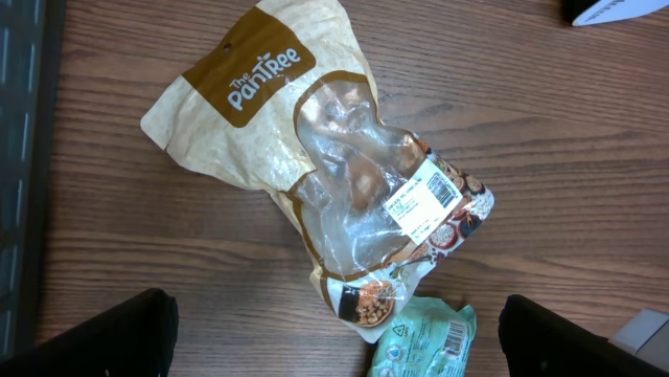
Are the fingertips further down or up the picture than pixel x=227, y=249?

The fingertips are further down in the picture.

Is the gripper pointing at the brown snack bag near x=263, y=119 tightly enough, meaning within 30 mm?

no

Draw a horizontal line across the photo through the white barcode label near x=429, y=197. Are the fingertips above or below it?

In the photo, the fingertips are below the white barcode label near x=429, y=197.

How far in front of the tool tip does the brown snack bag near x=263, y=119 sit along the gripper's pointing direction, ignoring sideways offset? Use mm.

125 mm from the fingertips.

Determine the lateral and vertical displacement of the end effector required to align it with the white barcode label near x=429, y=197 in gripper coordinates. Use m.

You'd move 0.064 m right and 0.035 m down.

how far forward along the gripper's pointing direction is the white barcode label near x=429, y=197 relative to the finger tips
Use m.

Looks like 0.135 m.

